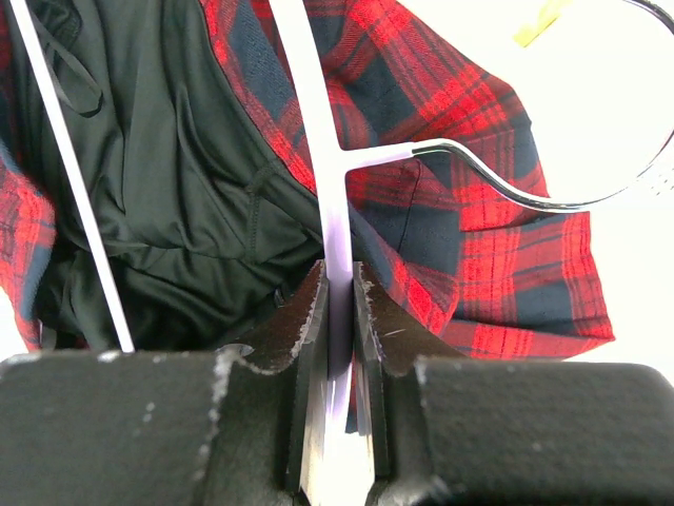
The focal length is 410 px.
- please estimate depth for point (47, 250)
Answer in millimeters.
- 212 mm
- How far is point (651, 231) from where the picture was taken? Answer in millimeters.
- 287 mm
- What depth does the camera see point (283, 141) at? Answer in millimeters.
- 176 mm
